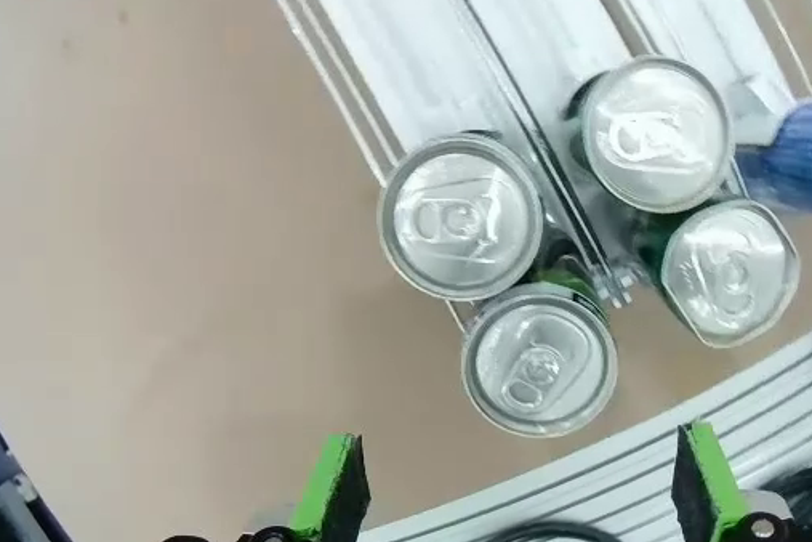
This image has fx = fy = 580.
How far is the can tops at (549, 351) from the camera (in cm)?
20.9
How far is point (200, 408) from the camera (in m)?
0.40
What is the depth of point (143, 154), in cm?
35.9
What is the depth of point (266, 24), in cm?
32.8
